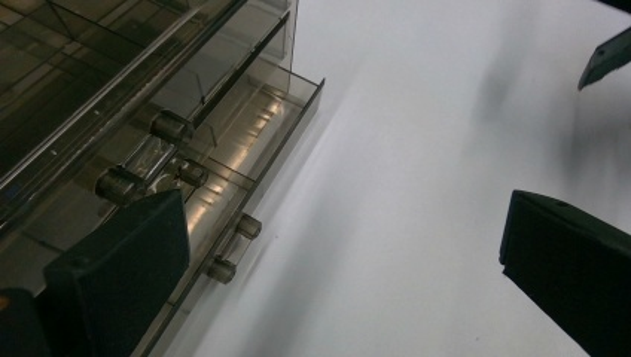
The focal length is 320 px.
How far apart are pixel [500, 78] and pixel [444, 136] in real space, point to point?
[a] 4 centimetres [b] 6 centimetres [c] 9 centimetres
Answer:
c
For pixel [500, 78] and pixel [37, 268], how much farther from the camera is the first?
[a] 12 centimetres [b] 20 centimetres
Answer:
b
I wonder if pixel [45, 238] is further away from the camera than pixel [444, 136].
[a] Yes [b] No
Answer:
b
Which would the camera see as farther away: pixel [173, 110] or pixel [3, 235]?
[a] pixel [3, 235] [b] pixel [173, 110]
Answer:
b
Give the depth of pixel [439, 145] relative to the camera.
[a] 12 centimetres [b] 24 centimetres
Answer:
b
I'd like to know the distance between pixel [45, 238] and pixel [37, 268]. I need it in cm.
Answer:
1 centimetre
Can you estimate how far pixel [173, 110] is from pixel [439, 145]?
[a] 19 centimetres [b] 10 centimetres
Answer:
a
